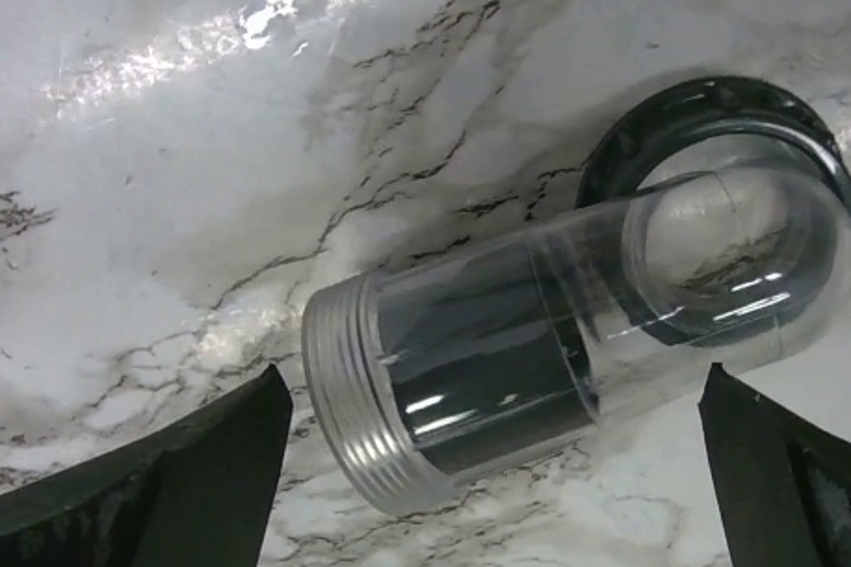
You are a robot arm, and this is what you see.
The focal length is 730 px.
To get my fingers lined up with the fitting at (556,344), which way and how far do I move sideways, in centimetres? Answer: right 1.3 cm
